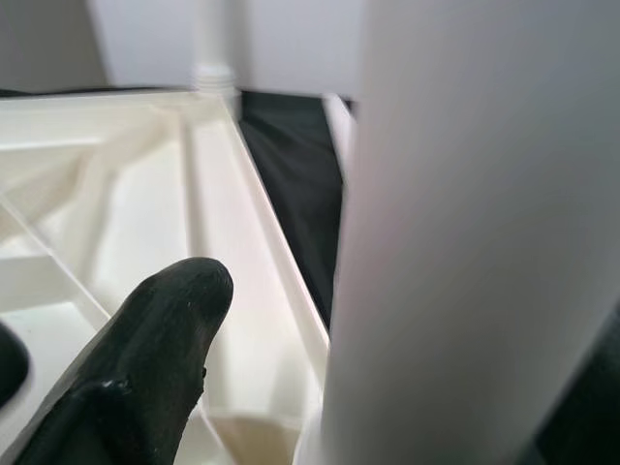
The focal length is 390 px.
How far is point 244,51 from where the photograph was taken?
52.8 centimetres

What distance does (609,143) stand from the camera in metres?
0.080

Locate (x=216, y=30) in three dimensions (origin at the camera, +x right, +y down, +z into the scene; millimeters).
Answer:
(-124, -262, 518)

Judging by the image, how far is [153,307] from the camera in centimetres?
7.1

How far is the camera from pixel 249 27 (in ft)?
1.684

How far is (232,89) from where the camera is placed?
1.808 feet

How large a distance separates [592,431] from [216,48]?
568mm

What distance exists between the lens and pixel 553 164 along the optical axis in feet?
0.275

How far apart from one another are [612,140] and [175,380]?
3.78 inches

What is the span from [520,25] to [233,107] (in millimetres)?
522

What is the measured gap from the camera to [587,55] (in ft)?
0.254

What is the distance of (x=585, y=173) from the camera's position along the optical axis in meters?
0.083

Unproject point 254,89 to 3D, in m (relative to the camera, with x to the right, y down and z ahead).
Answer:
(-0.078, -0.194, 0.549)

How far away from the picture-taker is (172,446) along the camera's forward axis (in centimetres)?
6.5

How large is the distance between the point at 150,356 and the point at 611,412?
0.072m

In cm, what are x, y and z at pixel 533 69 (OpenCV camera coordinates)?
(4.6, -3.3, 8.1)
